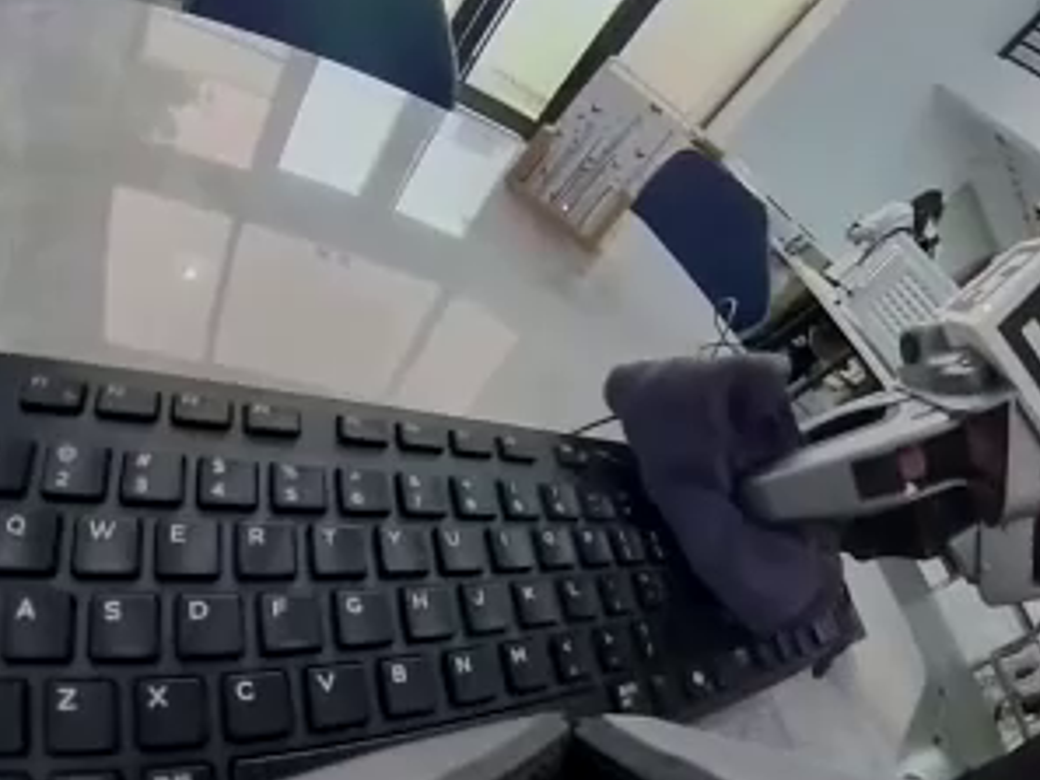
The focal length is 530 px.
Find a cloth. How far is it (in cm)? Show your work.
Pixel: (712, 470)
Edge pixels: (690, 359), (769, 638)
Apparent size = √((769 − 690)² + (638 − 359)²) = 290 px
Real size ≈ 13.4 cm
Depth = focal length × real size ÷ apparent size = 530 × 13.4 ÷ 290 = 24.5 cm
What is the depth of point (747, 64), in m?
3.10
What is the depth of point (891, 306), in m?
1.24
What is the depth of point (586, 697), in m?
0.16
